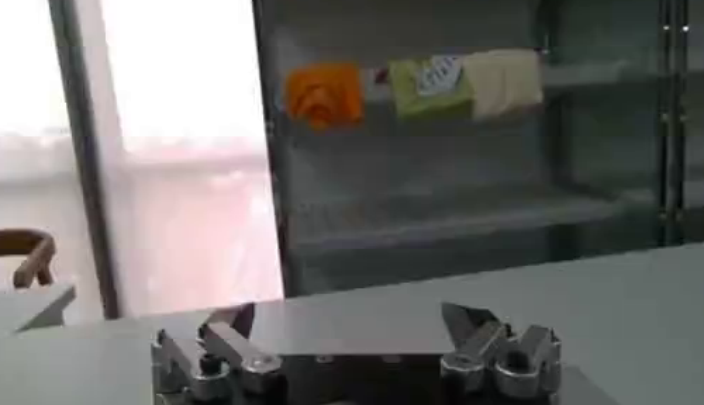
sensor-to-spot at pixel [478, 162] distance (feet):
5
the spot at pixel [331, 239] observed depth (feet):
4
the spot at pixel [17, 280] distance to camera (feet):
4
